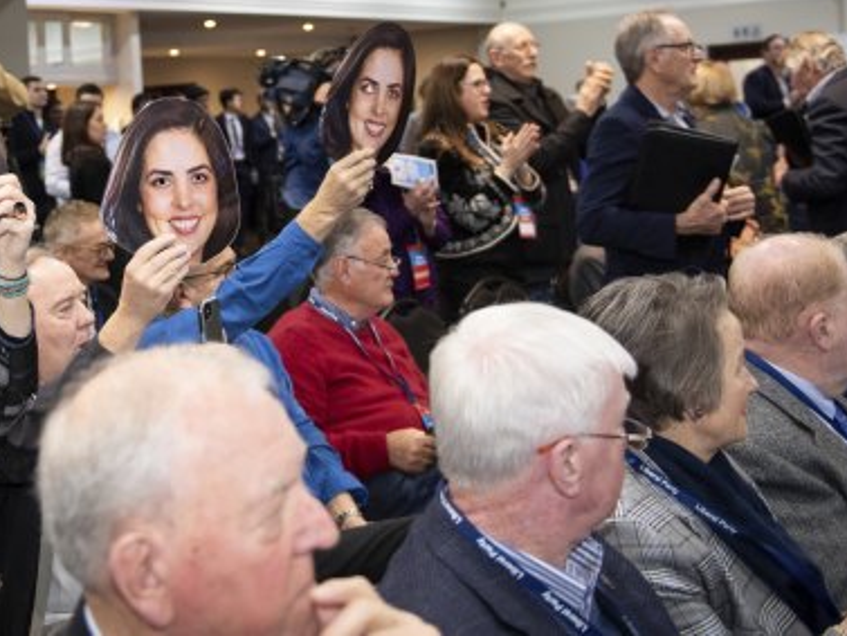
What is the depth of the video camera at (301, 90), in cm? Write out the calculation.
Endpoints: (346, 46), (285, 123)
True span ~ 30.2 cm
Apparent span = sqrt((346 - 285)**2 + (123 - 46)**2) = 98 px
Focal length ~ 1300 px
Distance = focal length * true span / apparent span = 1300 * 30.2 / 98 = 400.6 cm
